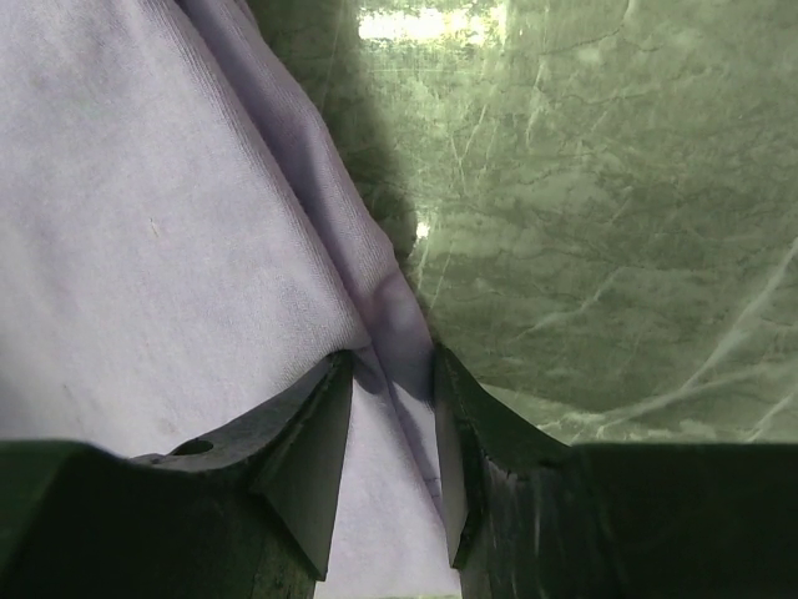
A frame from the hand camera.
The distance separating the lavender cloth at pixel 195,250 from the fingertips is 0.066 metres.
